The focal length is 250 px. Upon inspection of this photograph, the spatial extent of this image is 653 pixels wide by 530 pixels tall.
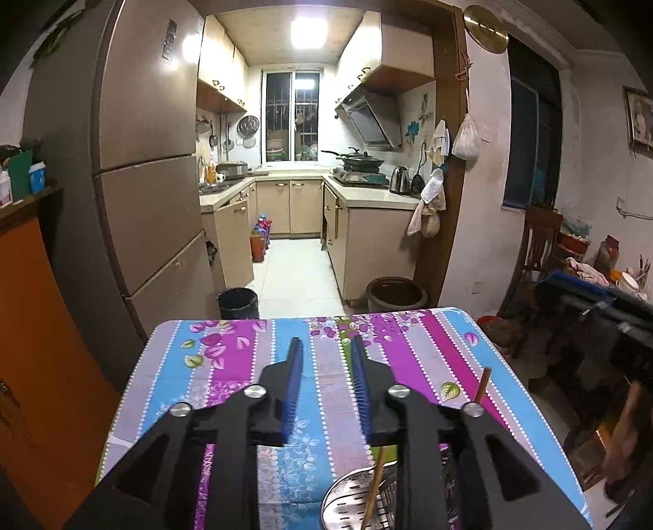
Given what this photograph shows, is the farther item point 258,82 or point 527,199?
point 258,82

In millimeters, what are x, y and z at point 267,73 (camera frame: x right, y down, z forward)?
(-754, -2657, 2407)

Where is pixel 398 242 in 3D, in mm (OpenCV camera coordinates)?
(481, -228, 1592)

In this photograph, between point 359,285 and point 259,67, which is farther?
point 259,67

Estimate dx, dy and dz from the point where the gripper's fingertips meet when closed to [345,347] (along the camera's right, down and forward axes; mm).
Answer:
(40, 103, 348)

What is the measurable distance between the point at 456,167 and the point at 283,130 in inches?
100.07

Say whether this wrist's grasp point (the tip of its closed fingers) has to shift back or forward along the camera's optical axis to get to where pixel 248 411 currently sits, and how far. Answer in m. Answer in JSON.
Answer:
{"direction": "back", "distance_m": 0.063}

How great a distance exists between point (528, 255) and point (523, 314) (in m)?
0.439

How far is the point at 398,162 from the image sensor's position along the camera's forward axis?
73.82 inches

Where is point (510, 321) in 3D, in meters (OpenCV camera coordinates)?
(1.373, 0.326, 1.474)

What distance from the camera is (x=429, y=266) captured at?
153.6 cm

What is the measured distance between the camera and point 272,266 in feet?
7.879

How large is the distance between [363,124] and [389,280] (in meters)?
1.585

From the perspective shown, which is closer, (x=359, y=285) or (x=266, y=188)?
(x=359, y=285)

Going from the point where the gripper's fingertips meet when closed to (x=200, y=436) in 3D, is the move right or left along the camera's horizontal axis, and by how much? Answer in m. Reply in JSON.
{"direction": "left", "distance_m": 0.037}

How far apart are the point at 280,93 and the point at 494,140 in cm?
272.5

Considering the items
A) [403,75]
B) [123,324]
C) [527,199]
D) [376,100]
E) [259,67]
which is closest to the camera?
[123,324]

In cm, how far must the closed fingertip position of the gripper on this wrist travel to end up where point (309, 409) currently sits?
28.3

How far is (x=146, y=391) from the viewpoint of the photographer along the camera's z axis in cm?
33.6

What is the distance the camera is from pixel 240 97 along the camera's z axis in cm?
213.9

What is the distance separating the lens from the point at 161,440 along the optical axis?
0.164ft

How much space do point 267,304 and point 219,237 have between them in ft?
2.095

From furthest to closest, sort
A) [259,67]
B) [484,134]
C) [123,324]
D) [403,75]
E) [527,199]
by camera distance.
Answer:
[259,67]
[527,199]
[403,75]
[484,134]
[123,324]

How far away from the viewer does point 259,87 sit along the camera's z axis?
2451 millimetres

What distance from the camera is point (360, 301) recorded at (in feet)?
5.962

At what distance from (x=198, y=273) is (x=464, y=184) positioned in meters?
1.388

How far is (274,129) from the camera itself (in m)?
2.838
